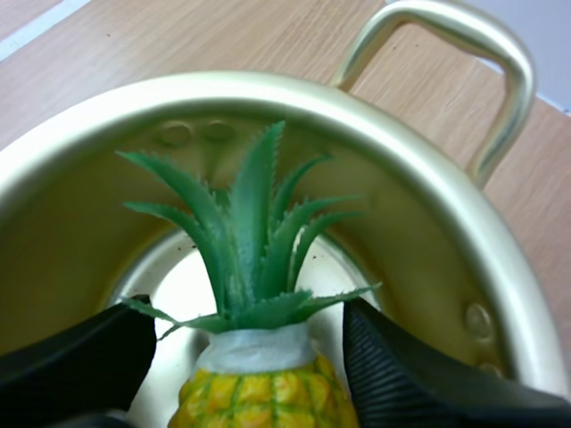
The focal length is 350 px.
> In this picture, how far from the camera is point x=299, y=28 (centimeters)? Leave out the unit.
20.1
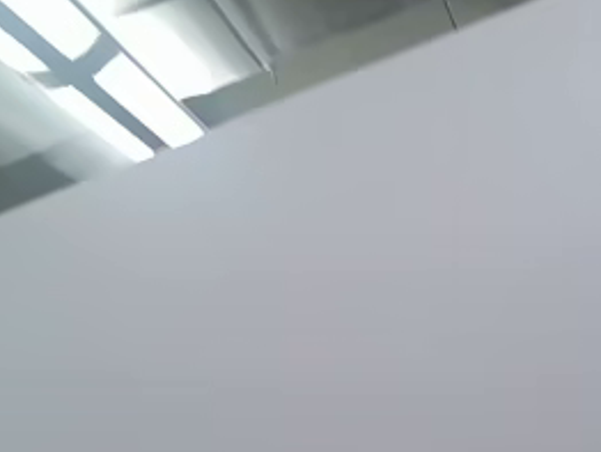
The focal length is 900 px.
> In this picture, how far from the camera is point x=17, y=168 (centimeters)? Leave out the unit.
331.5
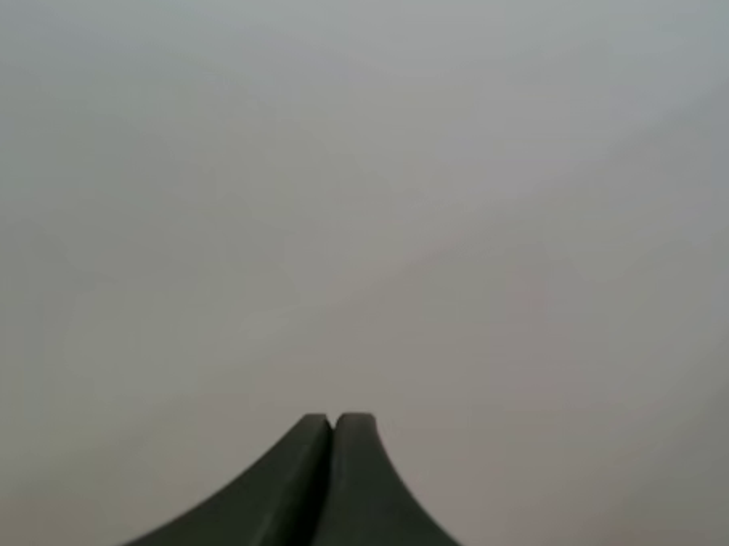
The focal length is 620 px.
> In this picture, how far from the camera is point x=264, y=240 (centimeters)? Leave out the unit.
34.5
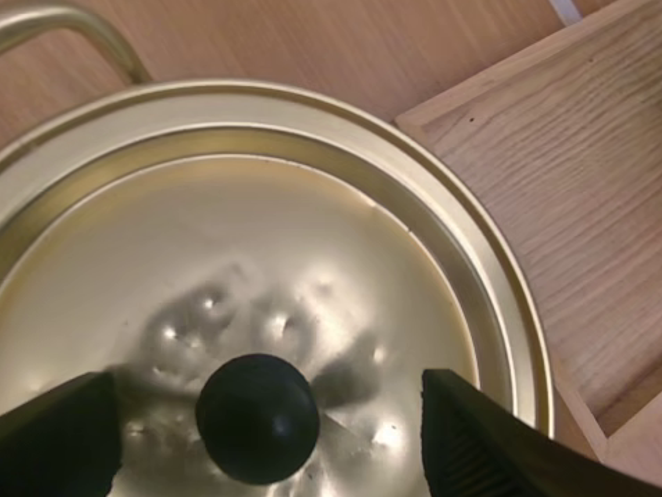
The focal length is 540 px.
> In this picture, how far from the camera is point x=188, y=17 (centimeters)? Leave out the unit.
22.2
